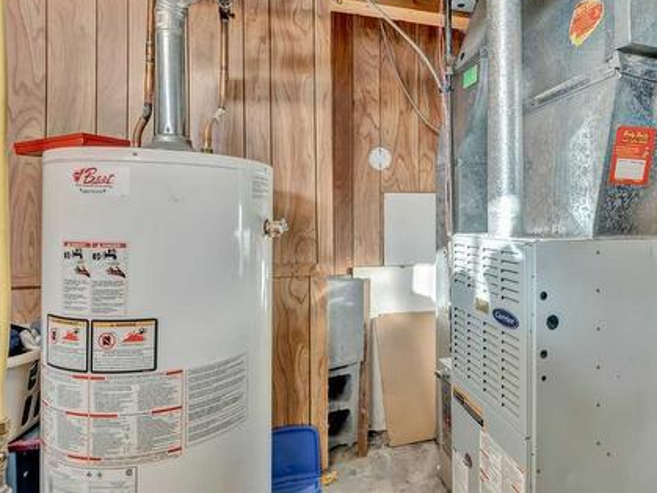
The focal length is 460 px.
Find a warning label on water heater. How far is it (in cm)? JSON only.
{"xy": [215, 398], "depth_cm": 106.0}
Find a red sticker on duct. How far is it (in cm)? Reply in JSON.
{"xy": [632, 156], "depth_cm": 107.4}
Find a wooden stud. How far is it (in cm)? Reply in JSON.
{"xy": [323, 120], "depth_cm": 180.5}
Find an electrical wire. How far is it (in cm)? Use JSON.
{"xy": [384, 18], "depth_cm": 195.2}
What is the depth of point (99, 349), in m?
0.966
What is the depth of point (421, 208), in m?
2.303
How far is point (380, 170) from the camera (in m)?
2.259
